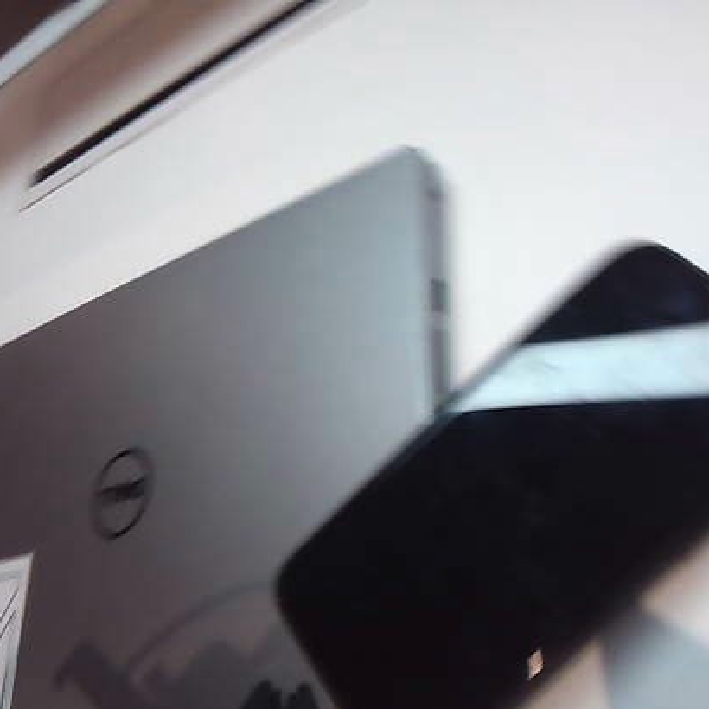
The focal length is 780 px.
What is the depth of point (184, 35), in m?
0.492
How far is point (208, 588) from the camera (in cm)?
30.1
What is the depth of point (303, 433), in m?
0.295
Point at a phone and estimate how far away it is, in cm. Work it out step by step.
Pixel: (557, 502)
Edges: (453, 396), (633, 600)
Span in pixels = √((633 - 453)² + (600 - 396)²) = 272 px
Real span ≈ 8.1 cm
Depth = focal length · real span / span in pixels = 780 · 8.1 / 272 = 23.2 cm
